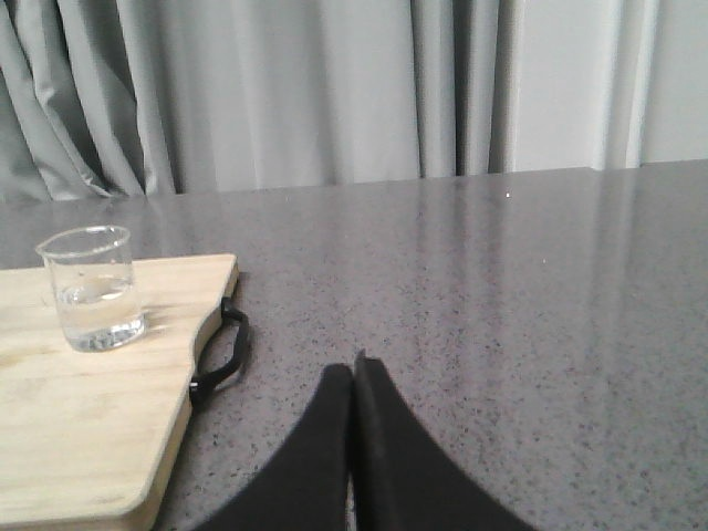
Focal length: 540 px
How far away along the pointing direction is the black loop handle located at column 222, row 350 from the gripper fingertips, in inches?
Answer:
8.0
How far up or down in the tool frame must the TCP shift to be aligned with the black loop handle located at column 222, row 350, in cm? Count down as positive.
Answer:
10.8
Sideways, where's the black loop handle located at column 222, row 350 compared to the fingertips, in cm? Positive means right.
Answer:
-8.3
